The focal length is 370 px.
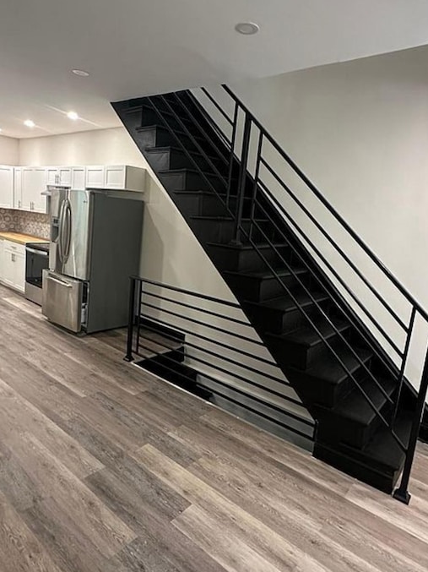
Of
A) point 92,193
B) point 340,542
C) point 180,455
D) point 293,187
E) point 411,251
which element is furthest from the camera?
point 92,193

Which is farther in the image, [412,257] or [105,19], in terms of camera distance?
[412,257]

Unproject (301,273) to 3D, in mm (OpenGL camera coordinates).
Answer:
(864, 129, -3604)

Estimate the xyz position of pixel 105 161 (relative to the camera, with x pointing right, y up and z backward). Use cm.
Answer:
(-165, 189, -553)

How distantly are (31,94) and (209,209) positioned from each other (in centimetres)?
250

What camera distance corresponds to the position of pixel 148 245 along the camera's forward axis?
16.7 ft

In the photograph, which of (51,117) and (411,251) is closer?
(411,251)

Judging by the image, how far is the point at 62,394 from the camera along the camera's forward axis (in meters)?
3.23

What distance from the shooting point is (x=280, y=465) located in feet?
8.38

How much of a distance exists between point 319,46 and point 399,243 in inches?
66.0

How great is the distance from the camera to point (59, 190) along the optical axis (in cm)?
476

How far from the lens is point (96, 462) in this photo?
2429mm

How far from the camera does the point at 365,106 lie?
10.4 feet

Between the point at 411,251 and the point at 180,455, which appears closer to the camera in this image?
the point at 180,455

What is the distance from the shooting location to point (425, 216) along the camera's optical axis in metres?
2.98

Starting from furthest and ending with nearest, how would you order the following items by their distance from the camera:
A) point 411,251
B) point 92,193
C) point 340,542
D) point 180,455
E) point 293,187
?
point 92,193 > point 293,187 > point 411,251 > point 180,455 > point 340,542

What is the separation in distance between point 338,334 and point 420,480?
1.13m

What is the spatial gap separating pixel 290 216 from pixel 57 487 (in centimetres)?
291

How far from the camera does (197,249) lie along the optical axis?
4.57m

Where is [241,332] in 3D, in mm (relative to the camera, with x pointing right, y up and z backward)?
(311, -527, -4228)

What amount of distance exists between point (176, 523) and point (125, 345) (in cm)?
272

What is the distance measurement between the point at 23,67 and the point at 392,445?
4263 millimetres

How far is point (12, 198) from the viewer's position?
671 centimetres
